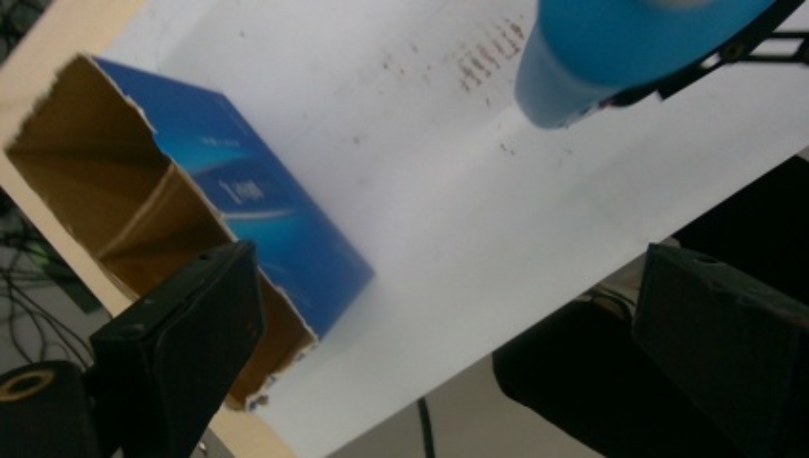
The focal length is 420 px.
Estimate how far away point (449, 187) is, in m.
0.410
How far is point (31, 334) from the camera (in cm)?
134.9
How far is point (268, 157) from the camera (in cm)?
40.9
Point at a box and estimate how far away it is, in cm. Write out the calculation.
Location: (144, 161)
Edges: (110, 278), (261, 140)
Span in the image = √((261 - 110)² + (278 - 140)²) = 205 px
True span ≈ 18.2 cm
Depth = focal length · true span / span in the image = 420 · 18.2 / 205 = 37.3 cm
